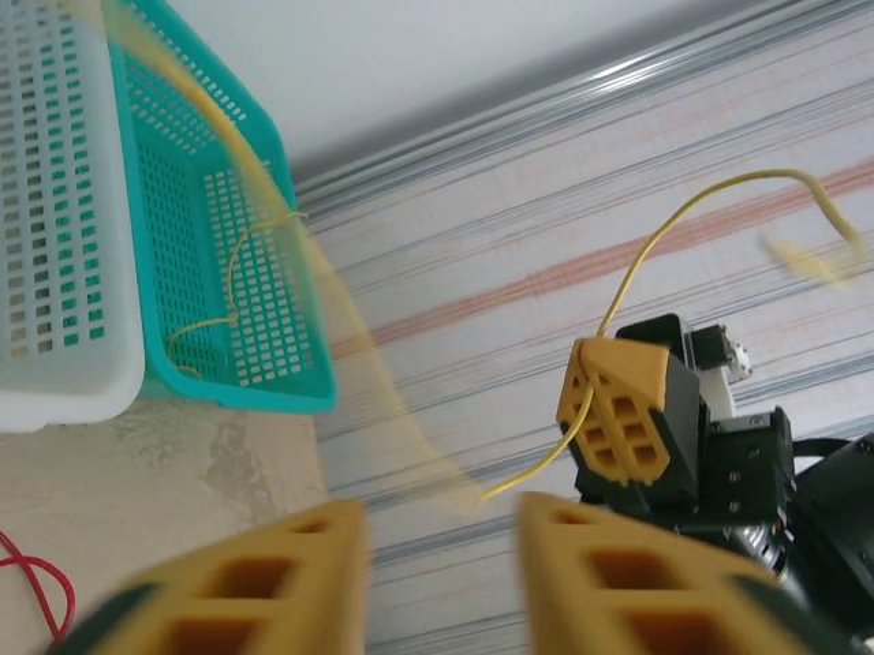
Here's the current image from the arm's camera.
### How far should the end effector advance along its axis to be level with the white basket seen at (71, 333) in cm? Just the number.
18.3

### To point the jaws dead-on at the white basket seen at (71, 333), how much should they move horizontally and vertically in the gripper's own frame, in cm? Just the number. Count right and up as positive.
[-19.7, -5.8]

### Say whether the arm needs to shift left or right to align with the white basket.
left

